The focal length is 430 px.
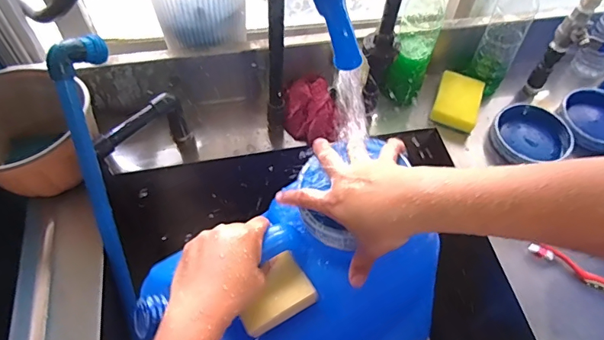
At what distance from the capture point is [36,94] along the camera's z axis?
61.7cm

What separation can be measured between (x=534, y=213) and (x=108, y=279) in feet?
1.647

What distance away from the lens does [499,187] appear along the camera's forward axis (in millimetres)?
293

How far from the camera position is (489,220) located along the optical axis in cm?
29.9

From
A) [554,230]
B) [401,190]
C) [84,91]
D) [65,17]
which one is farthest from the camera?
[65,17]

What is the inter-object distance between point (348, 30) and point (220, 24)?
1.235 feet

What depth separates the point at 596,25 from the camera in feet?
2.342

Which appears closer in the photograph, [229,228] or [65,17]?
[229,228]

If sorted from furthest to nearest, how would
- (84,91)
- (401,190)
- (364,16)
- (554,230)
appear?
(364,16), (84,91), (401,190), (554,230)

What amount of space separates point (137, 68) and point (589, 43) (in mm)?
667

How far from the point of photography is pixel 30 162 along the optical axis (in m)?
0.538

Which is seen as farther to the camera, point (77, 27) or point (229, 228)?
point (77, 27)

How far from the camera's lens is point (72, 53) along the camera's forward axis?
1.642ft

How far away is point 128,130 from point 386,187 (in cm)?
38.4

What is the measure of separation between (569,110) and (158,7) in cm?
68.3

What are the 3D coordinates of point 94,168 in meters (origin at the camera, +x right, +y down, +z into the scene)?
(-0.256, -0.002, 0.534)

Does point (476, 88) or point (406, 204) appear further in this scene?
point (476, 88)

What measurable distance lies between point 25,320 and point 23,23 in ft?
1.493

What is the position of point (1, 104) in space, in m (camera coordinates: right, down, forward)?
(-0.411, -0.090, 0.597)

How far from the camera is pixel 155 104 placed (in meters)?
0.584

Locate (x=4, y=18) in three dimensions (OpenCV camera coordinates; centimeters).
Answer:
(-42.2, -21.4, 62.3)

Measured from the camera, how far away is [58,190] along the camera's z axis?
591 mm

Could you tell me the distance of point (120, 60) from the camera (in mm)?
621
